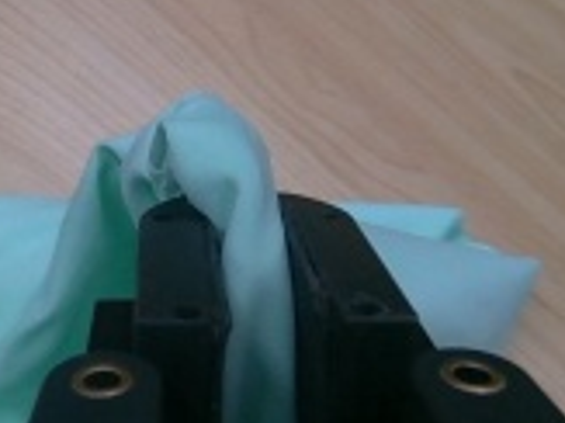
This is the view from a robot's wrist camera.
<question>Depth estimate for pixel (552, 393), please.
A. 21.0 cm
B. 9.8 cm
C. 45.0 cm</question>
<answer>A.</answer>
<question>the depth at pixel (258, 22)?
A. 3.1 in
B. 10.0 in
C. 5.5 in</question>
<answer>B.</answer>
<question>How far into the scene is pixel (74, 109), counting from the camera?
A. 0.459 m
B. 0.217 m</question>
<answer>B.</answer>
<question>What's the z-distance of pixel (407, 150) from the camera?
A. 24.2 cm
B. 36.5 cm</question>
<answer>A.</answer>
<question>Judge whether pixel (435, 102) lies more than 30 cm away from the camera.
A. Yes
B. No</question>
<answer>B.</answer>
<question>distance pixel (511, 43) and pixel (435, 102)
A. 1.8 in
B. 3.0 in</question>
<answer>A.</answer>
